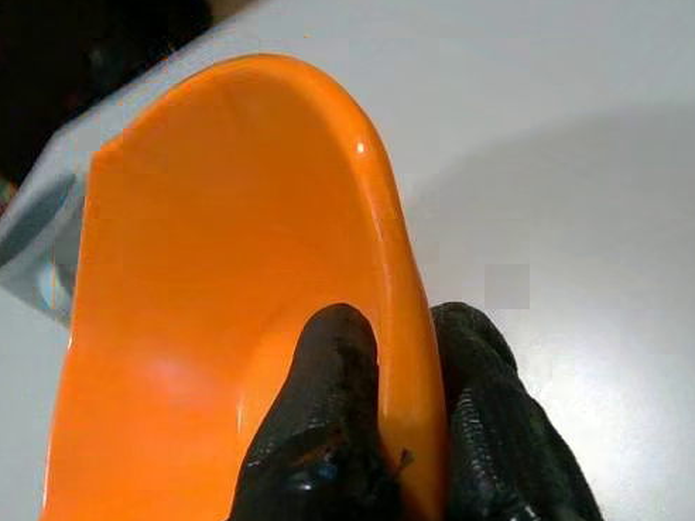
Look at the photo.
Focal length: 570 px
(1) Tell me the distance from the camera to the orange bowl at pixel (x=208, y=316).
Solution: 0.186m.
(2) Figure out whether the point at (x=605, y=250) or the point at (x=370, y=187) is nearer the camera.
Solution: The point at (x=370, y=187), it seems.
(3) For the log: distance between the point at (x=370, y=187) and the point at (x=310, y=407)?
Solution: 0.028m or so.
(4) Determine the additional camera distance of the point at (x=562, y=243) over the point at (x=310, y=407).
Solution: The point at (x=562, y=243) is farther by 0.154m.
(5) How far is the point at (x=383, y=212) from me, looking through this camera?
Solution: Estimated at 0.072m.
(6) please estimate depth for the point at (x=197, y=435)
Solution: It's about 0.191m away.
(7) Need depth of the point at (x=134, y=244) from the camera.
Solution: The depth is 0.179m.
